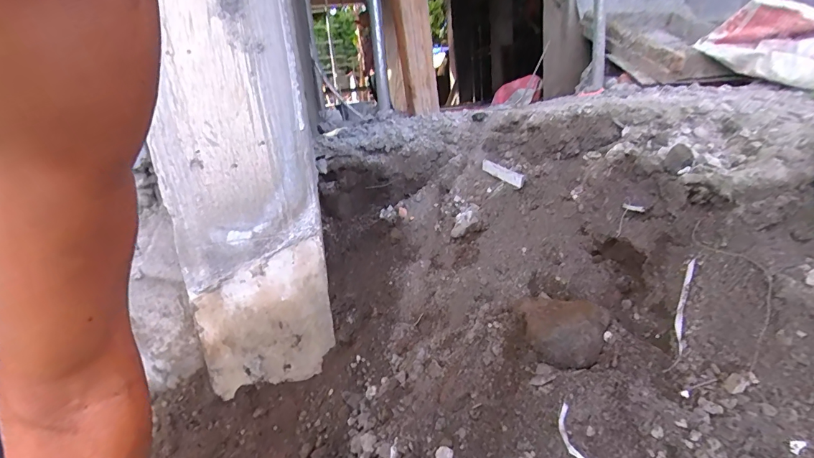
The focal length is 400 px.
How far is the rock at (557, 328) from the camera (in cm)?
80.2
